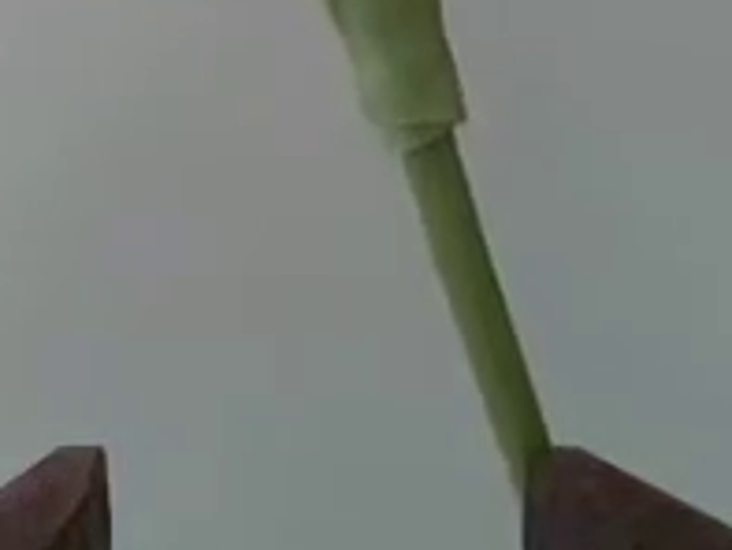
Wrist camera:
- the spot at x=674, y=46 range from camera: 43.0 cm
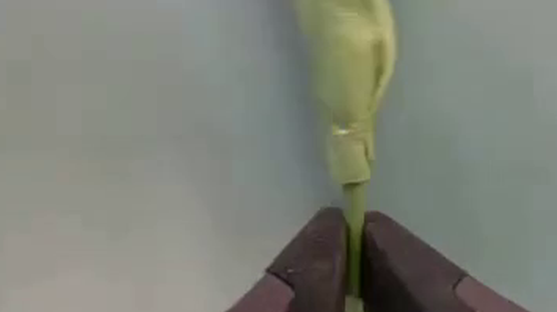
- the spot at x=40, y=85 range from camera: 10.9 cm
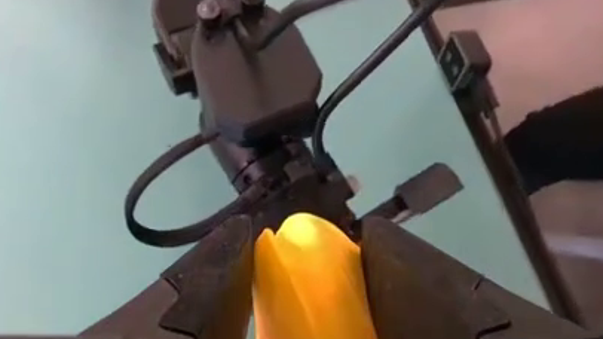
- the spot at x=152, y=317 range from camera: 6.1 cm
